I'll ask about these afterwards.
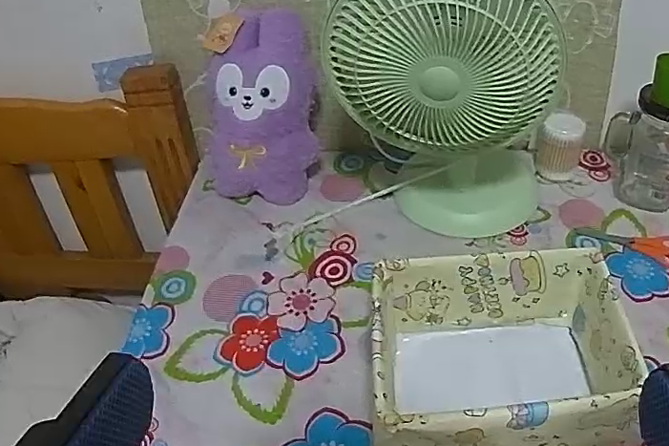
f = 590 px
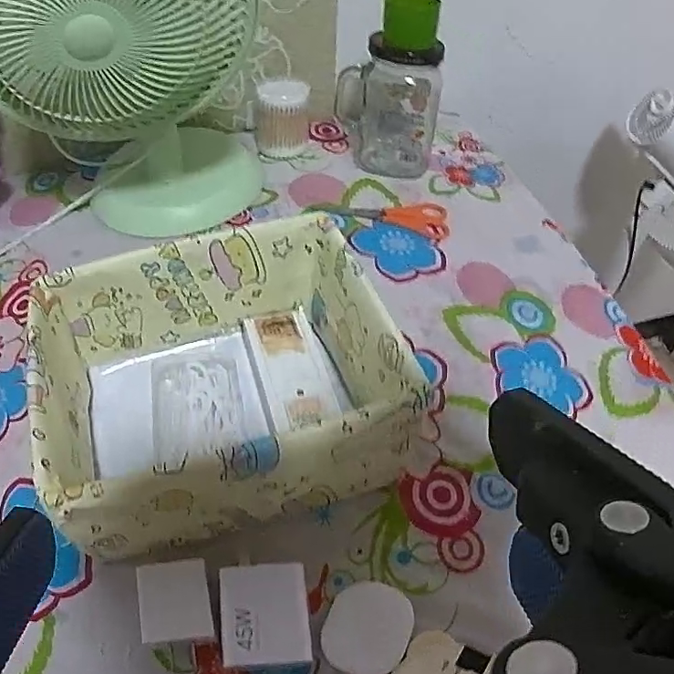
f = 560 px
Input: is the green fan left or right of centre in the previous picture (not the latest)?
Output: right
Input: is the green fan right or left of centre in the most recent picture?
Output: left
